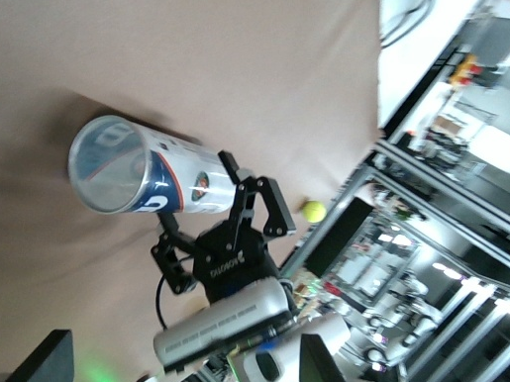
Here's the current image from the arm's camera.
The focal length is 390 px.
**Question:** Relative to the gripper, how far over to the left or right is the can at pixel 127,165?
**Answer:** Approximately 2.1 in to the left.

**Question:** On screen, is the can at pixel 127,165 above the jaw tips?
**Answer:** Yes.

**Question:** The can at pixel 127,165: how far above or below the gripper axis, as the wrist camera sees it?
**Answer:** I'd say 3.3 in up.

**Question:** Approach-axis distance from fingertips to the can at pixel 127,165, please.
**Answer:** Approximately 5.3 in.

